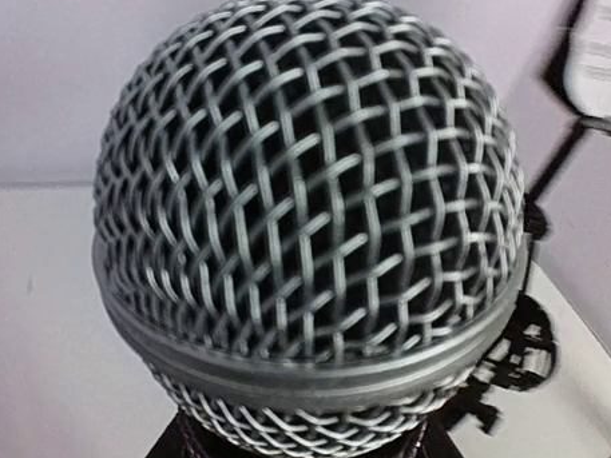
Input: between the spot at x=503, y=409 and the spot at x=35, y=422 which is further from camera
Reply in plain English.
Output: Looks like the spot at x=503, y=409.
Input: For this image, is the spot at x=203, y=178 less than 7.3 centimetres away from the camera?
Output: Yes.
Input: How far is it from the spot at x=35, y=422 over to the spot at x=595, y=42? Reply in plain English.
Output: Roughly 57.9 centimetres.
Input: Judging from the image, how far is the spot at x=495, y=425 from the spot at x=203, y=178? Reply in plain English.
Output: It's about 66.5 centimetres.
Input: What is the distance between the camera and the spot at x=595, y=42? Reply in plain English.
Output: I'd say 21.6 centimetres.
Input: In this picture, how far from the camera is the spot at x=495, y=425? Reply in plain English.
Output: The depth is 57.5 centimetres.
